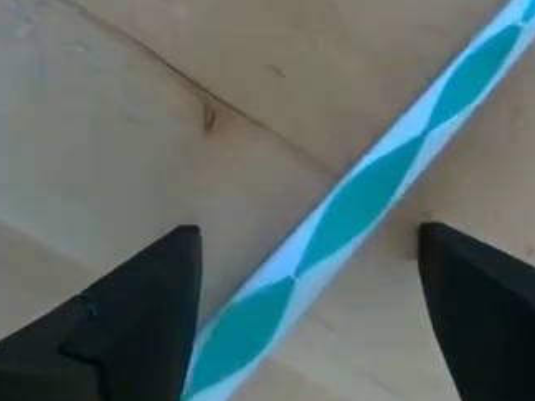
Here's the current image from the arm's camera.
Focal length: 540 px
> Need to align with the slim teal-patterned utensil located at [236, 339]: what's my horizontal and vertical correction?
0.7 inches to the left / 0.7 inches down
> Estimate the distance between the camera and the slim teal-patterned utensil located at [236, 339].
approximately 4.4 inches
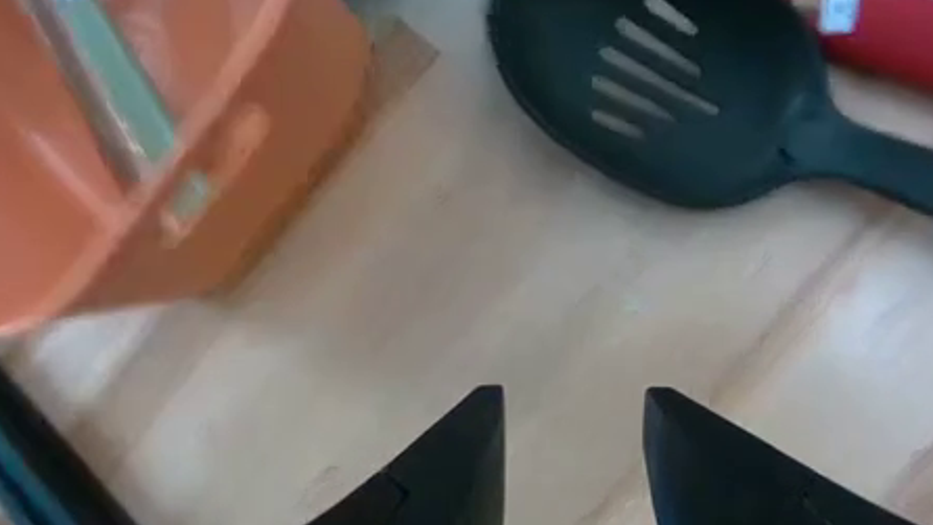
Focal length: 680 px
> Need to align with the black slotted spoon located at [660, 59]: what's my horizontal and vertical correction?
1.3 inches to the right / 2.1 inches up
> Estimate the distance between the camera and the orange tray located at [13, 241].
approximately 8.5 inches
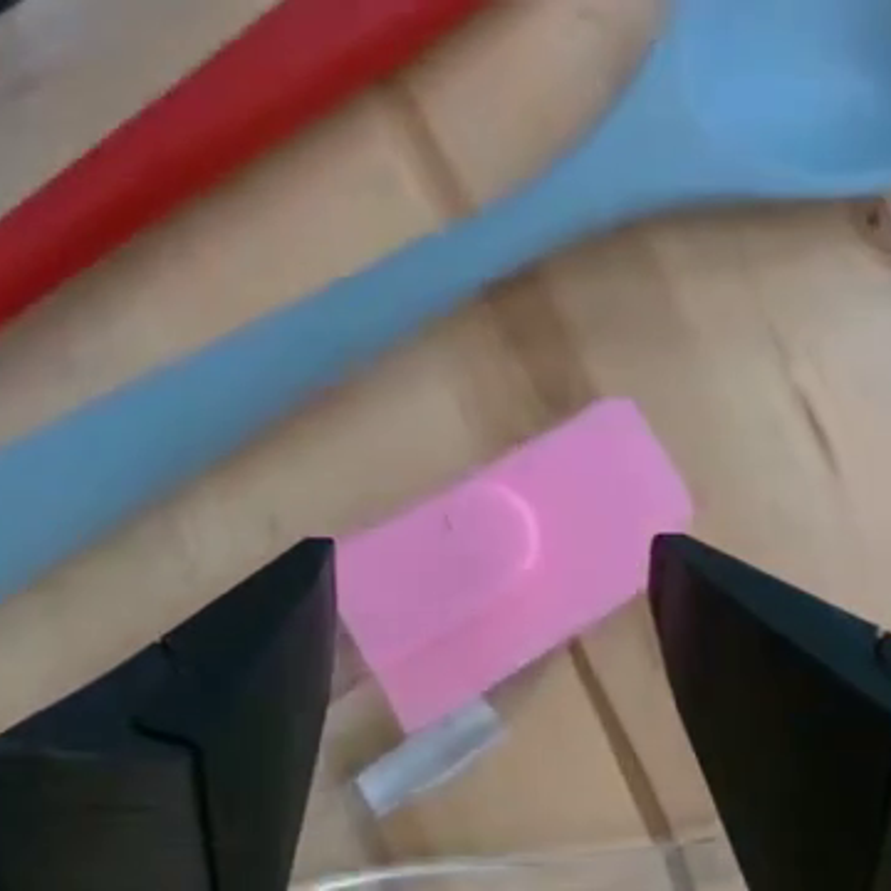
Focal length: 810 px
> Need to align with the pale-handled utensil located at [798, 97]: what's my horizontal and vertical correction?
2.0 inches to the right / 2.5 inches up
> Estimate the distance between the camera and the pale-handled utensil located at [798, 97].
approximately 5.3 inches
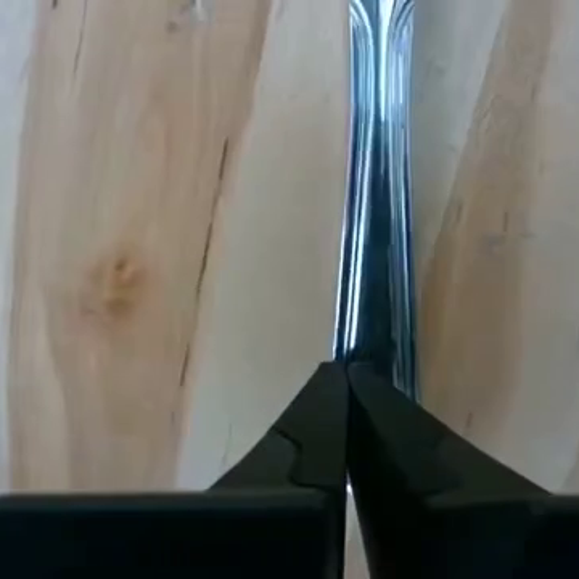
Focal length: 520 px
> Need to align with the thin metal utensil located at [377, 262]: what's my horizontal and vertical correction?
0.2 inches to the right / 1.1 inches up
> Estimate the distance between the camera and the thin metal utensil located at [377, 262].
approximately 3.9 inches
